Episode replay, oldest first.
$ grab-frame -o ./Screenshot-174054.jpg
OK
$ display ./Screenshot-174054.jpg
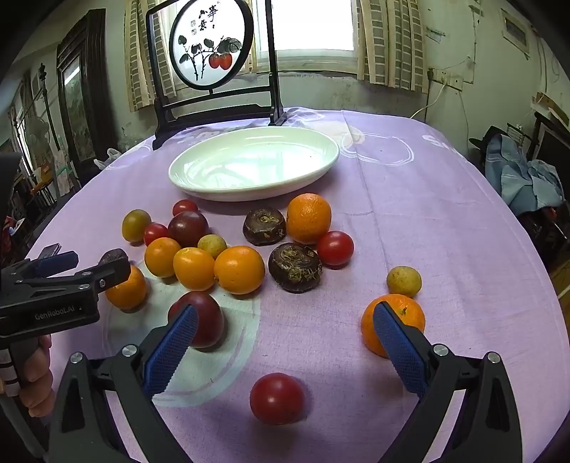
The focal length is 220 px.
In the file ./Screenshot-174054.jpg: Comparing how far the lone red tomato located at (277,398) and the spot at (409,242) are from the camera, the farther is the spot at (409,242).
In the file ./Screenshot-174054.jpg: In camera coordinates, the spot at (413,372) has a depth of 63 millimeters.
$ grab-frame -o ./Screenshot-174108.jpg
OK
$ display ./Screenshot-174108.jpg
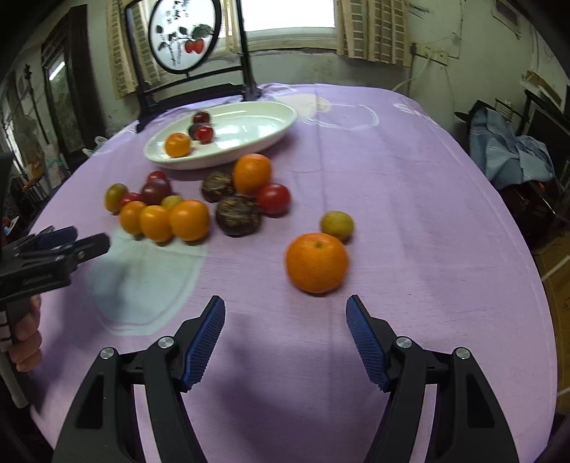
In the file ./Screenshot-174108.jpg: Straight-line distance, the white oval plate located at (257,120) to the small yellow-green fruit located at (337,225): 302 millimeters.
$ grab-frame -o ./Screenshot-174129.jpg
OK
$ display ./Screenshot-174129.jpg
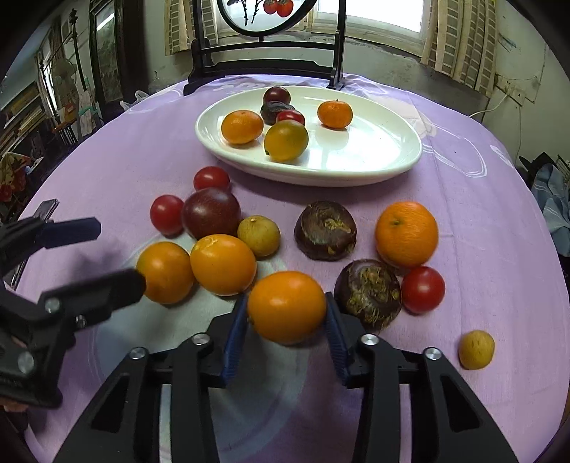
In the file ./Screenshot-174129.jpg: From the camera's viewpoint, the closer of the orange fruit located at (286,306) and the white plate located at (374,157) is the orange fruit.
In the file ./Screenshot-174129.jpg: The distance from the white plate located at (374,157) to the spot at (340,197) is 77 millimeters.
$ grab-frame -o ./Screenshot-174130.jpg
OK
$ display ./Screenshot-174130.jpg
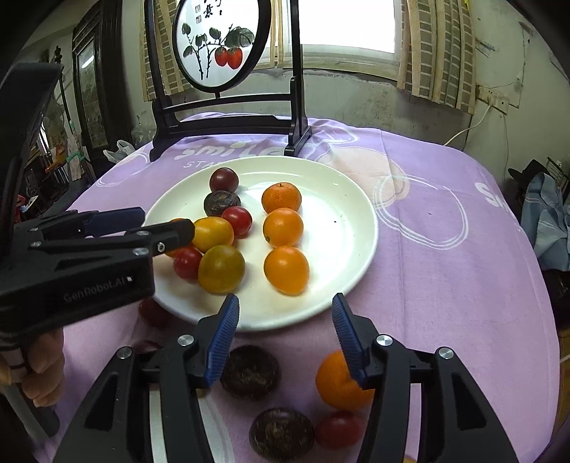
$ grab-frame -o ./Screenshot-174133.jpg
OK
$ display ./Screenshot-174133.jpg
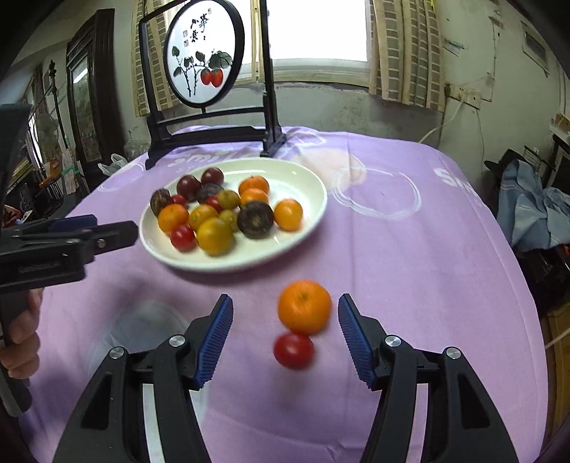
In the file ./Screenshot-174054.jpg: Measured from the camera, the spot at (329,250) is 176 millimeters away.
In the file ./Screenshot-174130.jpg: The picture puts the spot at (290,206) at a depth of 232 millimeters.
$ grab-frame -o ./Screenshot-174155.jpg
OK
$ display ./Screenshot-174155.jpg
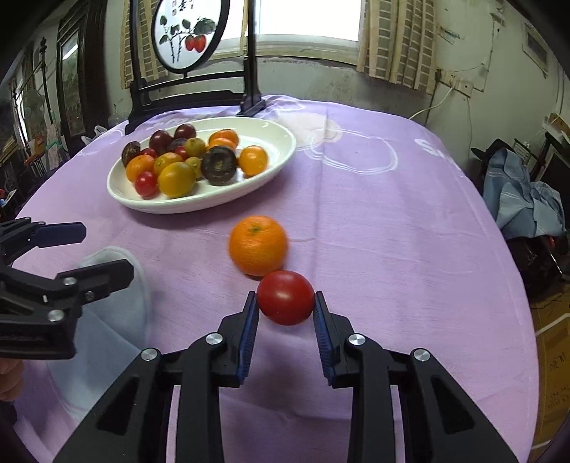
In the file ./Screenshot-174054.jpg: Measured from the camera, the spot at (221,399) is 111 millimeters away.
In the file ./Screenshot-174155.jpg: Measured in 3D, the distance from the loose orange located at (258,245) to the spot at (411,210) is 179 millimeters.
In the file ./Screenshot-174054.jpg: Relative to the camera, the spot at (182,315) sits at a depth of 93 millimeters.
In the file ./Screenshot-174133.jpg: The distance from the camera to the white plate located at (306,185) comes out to 313 millimeters.
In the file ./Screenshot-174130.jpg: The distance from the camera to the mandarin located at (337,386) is 110 millimeters.
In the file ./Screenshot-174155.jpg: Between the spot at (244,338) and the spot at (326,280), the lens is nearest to the spot at (244,338).
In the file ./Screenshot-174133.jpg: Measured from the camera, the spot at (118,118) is 1063 millimeters away.
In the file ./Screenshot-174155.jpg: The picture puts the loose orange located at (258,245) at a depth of 148 millimeters.
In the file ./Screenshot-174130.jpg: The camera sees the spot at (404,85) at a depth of 580 millimeters.
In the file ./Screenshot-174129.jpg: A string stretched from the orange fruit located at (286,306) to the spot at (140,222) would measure 155 millimeters.
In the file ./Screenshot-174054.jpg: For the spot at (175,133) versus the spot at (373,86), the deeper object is the spot at (373,86).
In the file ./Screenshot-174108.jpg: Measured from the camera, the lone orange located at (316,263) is 135 millimeters away.
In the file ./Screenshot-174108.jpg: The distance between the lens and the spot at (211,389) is 112 millimeters.
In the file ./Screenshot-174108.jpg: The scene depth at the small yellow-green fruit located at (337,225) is 168 millimeters.
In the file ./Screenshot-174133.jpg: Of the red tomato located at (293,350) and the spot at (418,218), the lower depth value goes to the red tomato located at (293,350).
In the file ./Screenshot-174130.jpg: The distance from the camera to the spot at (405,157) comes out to 340 millimeters.
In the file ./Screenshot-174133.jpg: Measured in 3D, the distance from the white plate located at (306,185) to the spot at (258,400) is 275 millimeters.
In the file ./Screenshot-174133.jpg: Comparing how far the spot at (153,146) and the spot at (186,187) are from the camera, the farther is the spot at (153,146).
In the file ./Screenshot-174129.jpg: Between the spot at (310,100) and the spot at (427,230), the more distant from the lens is the spot at (310,100).
